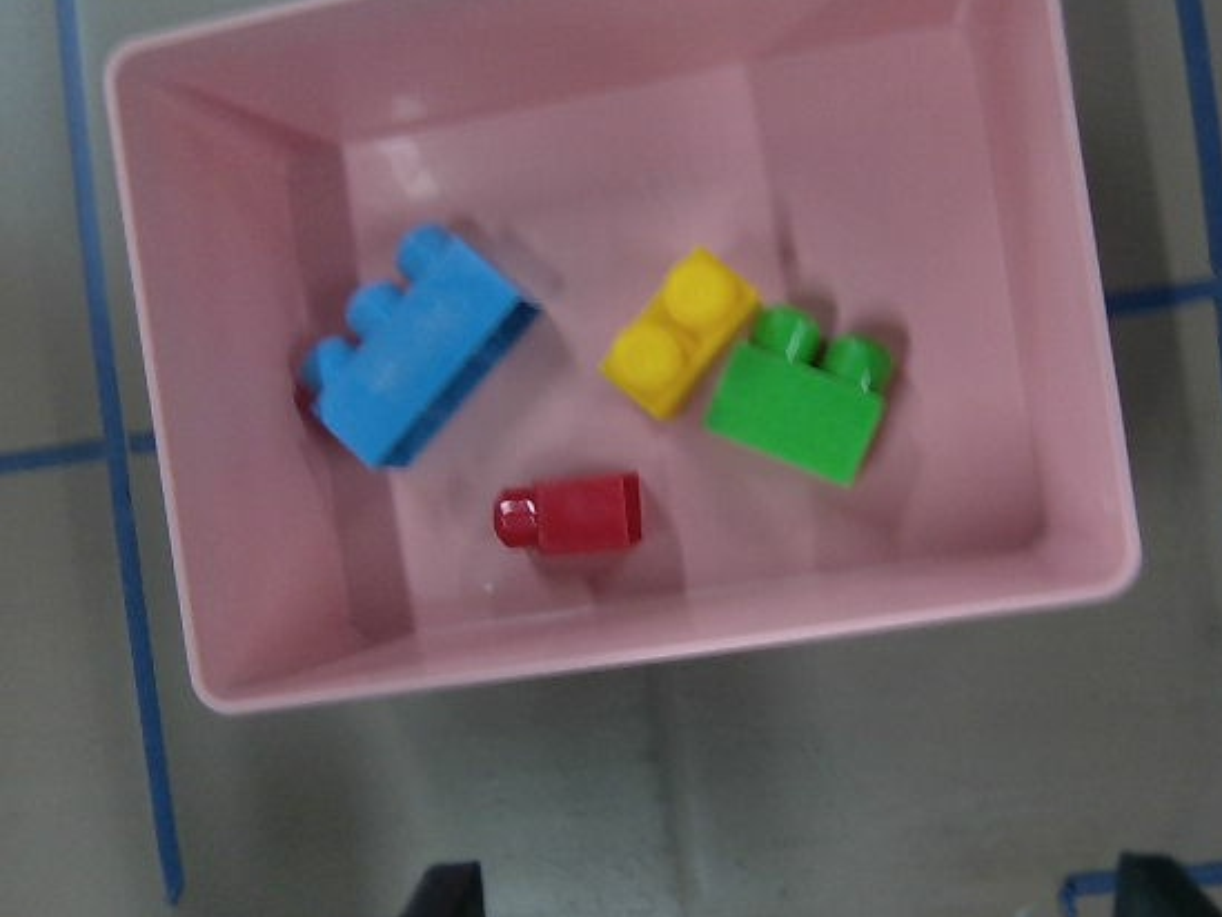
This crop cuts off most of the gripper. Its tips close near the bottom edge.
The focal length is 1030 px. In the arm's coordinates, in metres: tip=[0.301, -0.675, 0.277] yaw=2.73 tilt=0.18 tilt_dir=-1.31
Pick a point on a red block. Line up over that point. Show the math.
Red block: at (586, 515)
Spot straight below the gripper: (827, 675)
Gap right in the image ≈ -0.093 m
Gap up in the image ≈ 0.068 m
Image right, in the arm's axes = (cos(yaw), sin(yaw)) = (cos(2.73), sin(2.73)) = (-0.916, 0.400)
Image up, in the arm's axes = (-sin(yaw), cos(yaw)) = (-0.400, -0.916)
Move = gap right * image right + gap up * image up = -0.093 * (-0.916, 0.400) + 0.068 * (-0.400, -0.916) = (0.058, -0.099) m
Goal = tip + move = (0.301, -0.675) + (0.058, -0.099) = (0.359, -0.774) m
Length of the move = sqrt(0.058^2 + (-0.099)^2) = 0.115 m
Already lined up (within 0.02 m)? 0.115 >= 0.02, so no
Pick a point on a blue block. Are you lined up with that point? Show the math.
Blue block: at (432, 337)
Spot straight below the gripper: (827, 675)
Gap right in the image ≈ -0.150 m
Gap up in the image ≈ 0.139 m
Image right, in the arm's axes = (cos(yaw), sin(yaw)) = (cos(2.73), sin(2.73)) = (-0.916, 0.400)
Image up, in the arm's axes = (-sin(yaw), cos(yaw)) = (-0.400, -0.916)
Move = gap right * image right + gap up * image up = -0.150 * (-0.916, 0.400) + 0.139 * (-0.400, -0.916) = (0.082, -0.187) m
Goal = tip + move = (0.301, -0.675) + (0.082, -0.187) = (0.383, -0.862) m
Length of the move = sqrt(0.082^2 + (-0.187)^2) = 0.204 m
Lined up (within 0.02 m)? 0.204 >= 0.02, so no
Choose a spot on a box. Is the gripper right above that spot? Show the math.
Box: at (858, 136)
Spot straight below the gripper: (827, 675)
Gap right in the image ≈ 0.019 m
Gap up in the image ≈ 0.218 m
Image right, in the arm's axes = (cos(yaw), sin(yaw)) = (cos(2.73), sin(2.73)) = (-0.916, 0.400)
Image up, in the arm's axes = (-sin(yaw), cos(yaw)) = (-0.400, -0.916)
Move = gap right * image right + gap up * image up = 0.019 * (-0.916, 0.400) + 0.218 * (-0.400, -0.916) = (-0.105, -0.192) m
Goal = tip + move = (0.301, -0.675) + (-0.105, -0.192) = (0.196, -0.867) m
Length of the move = sqrt((-0.105)^2 + (-0.192)^2) = 0.219 m
Lined up (within 0.02 m)? 0.219 >= 0.02, so no
